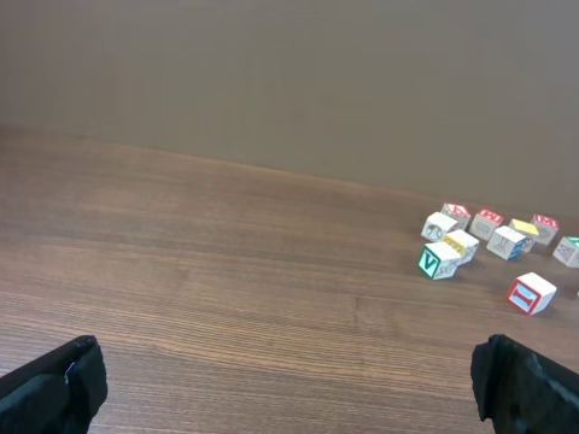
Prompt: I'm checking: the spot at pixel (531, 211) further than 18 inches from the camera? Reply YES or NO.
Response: YES

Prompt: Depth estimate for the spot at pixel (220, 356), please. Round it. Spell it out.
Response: Twelve inches

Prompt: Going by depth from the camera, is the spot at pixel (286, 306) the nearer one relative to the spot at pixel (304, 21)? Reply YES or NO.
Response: YES

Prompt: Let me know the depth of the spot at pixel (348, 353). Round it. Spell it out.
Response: Thirteen inches

